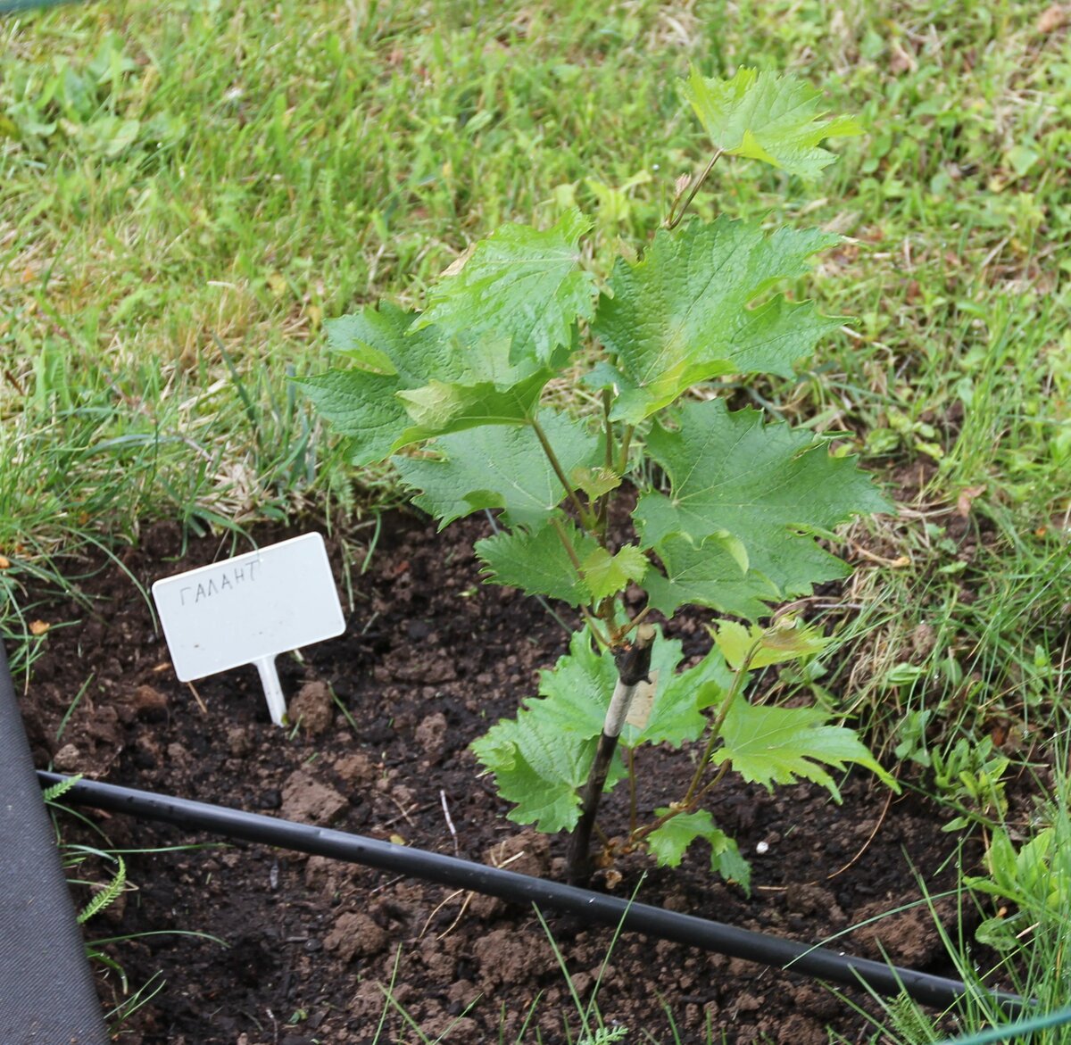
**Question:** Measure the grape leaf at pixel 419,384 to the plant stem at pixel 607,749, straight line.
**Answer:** 232 millimetres

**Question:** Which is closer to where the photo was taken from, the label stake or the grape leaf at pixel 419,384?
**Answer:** The grape leaf

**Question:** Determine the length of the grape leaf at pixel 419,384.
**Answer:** 123 millimetres

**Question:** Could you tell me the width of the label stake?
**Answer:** 110 millimetres

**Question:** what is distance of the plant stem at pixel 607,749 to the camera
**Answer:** 1059 millimetres

